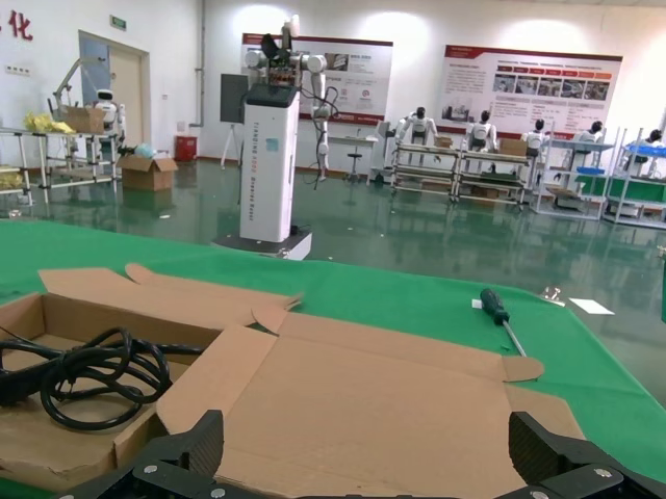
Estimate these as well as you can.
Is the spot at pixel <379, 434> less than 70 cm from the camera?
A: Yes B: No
A

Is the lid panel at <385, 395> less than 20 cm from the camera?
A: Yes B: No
B

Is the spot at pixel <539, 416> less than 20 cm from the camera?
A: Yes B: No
B

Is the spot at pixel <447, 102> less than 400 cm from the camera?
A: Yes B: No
B

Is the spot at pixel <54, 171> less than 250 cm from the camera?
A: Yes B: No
B

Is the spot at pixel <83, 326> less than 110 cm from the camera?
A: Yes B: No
A

